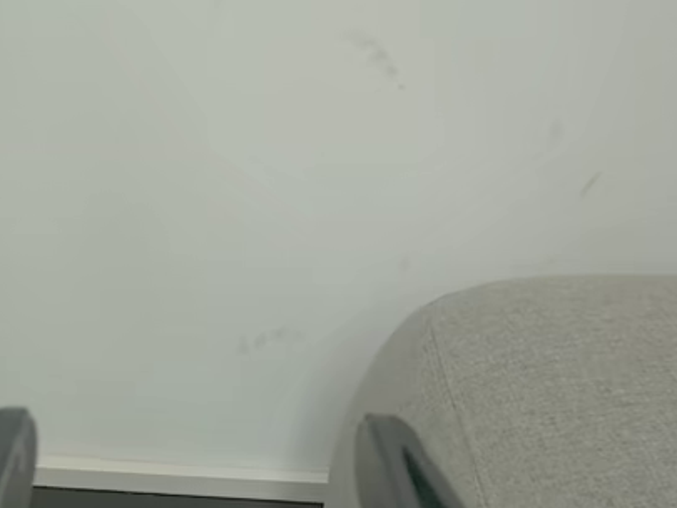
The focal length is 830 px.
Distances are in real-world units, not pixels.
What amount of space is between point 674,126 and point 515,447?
342 mm

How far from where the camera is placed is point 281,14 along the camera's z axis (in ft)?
1.851

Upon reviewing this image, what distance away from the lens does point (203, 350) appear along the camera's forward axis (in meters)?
0.662

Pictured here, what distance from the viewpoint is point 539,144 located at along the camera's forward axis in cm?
61.2

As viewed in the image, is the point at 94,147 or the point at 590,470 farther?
the point at 94,147

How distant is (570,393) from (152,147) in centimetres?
34.8

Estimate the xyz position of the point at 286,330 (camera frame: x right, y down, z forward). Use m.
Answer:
(-0.043, 0.061, 0.658)

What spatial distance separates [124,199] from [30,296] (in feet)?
0.383

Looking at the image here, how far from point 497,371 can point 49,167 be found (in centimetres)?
36.5

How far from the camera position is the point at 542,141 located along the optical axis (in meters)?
0.611

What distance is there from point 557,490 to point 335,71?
346 millimetres

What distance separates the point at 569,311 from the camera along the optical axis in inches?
17.59

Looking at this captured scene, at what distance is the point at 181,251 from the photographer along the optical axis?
2.049 feet

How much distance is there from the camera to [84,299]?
2.083 feet

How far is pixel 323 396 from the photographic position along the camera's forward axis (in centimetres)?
68.6

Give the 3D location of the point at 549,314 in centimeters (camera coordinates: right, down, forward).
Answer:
(10.7, 3.3, 44.6)

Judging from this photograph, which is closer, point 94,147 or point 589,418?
point 589,418

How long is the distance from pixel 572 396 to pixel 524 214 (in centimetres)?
27.3

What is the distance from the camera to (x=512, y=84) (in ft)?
1.948

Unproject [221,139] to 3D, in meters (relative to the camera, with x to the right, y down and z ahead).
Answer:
(-0.086, -0.082, 0.594)
